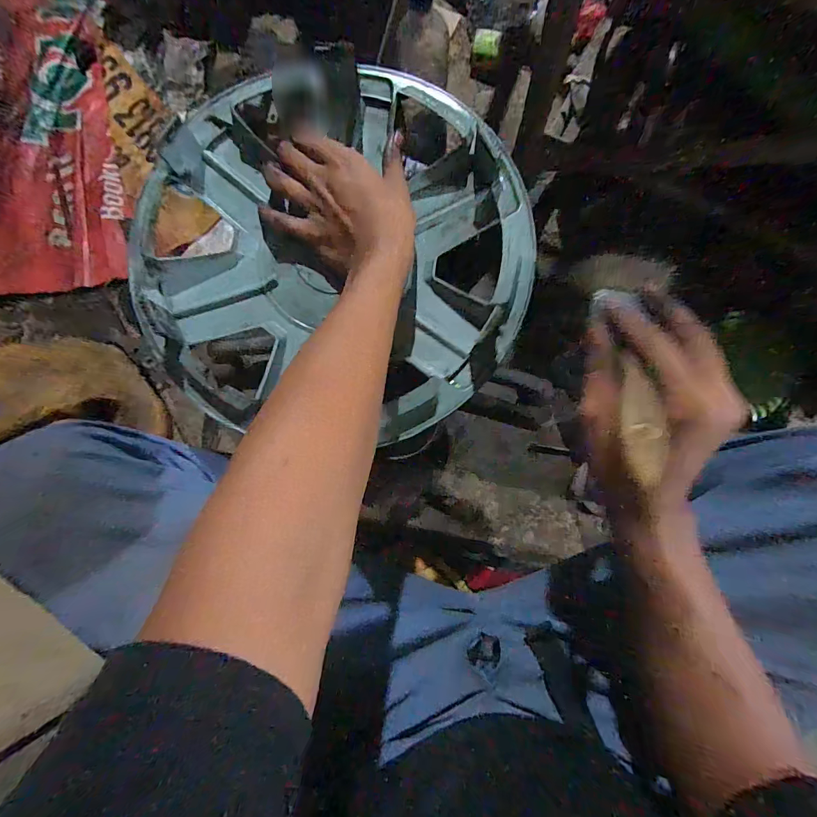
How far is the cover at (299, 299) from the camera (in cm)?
36.2
